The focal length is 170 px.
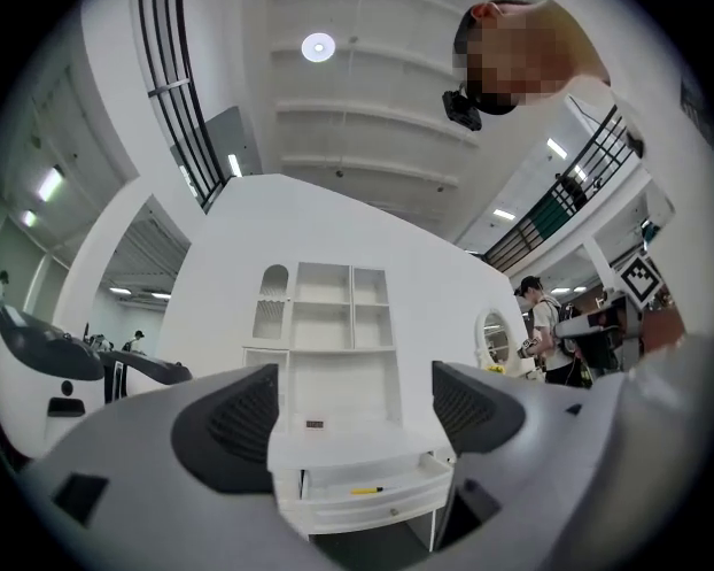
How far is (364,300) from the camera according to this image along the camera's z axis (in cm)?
150.9

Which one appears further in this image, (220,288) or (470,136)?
(470,136)

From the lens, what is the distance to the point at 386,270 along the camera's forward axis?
4.616ft

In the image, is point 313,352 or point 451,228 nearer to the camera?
point 313,352

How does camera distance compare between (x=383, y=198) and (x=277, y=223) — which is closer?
(x=277, y=223)

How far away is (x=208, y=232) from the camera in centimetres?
163.0

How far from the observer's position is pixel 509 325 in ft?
5.037

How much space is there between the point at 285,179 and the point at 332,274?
186.0 centimetres

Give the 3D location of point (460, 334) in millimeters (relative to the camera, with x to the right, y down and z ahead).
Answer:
(993, 477, 1486)

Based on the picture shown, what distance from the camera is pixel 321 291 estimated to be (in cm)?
146.2

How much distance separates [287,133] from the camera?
358.7 centimetres

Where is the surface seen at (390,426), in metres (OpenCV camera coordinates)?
(0.217, 0.916, 0.934)

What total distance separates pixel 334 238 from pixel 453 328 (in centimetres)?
149.2

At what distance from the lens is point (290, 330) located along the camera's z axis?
1.039 meters

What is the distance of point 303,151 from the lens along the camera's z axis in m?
4.086

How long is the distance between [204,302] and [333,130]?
493.0 centimetres

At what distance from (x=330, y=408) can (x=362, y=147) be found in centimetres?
561.8
